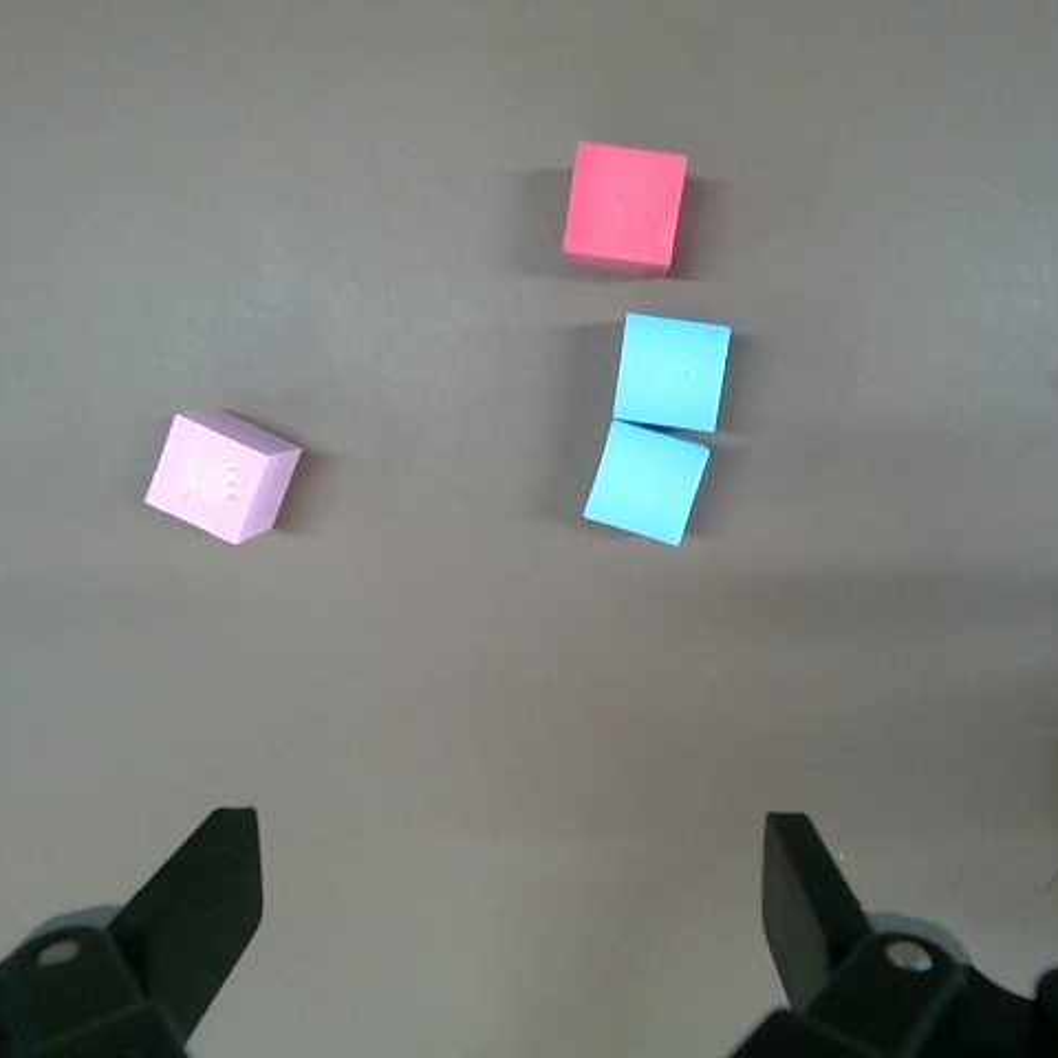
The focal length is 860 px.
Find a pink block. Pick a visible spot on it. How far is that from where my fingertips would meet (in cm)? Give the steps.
Where the fingertips would meet: pixel (510, 861), depth ≈ 16.4 cm
Pink block: pixel (221, 474), depth ≈ 51.6 cm
Ahead = object depth - fingertip depth = 51.6 - 16.4 = 35.2 cm
Right of the fingertips ≈ -19.7 cm
Down from the fingertips ≈ -10.1 cm
Total distance = sqrt(ahead^2 + right^2 + down^2) = sqrt(35.2^2 + (-19.7)^2 + (-10.1)^2) = 41.6 cm
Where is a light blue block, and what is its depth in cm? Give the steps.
Position in the image: (649, 472)
Opposite edges: (631, 532), (662, 433)
Size in pixels = sqrt((662 - 631)^2 + (532 - 433)^2) = 104 px
True size ≈ 6.1 cm
Depth = focal length * true size / size in pixels = 860 * 6.1 / 104 = 50.4 cm
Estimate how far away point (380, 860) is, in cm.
62.5
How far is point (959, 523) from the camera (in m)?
0.558
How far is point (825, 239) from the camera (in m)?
0.529
